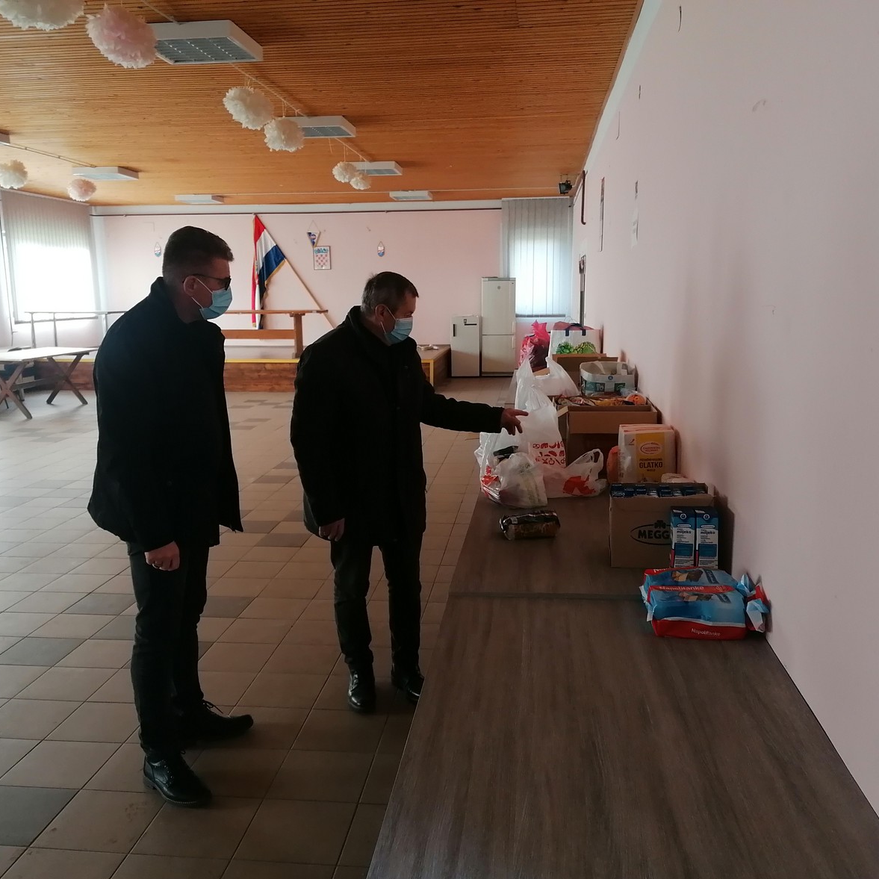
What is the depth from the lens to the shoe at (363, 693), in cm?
368.4
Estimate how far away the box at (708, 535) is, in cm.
295.7
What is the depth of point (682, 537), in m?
2.738
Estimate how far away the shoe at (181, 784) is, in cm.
302.0
